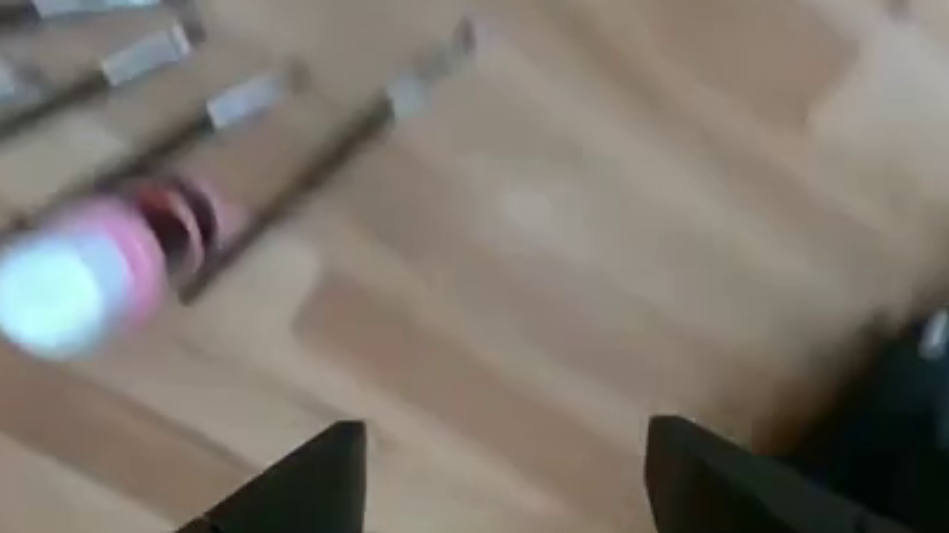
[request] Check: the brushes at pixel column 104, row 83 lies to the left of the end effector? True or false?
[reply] True
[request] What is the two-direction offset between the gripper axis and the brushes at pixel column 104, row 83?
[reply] 13.0 cm to the left and 3.9 cm up
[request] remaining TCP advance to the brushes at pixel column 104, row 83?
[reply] 17.7 cm
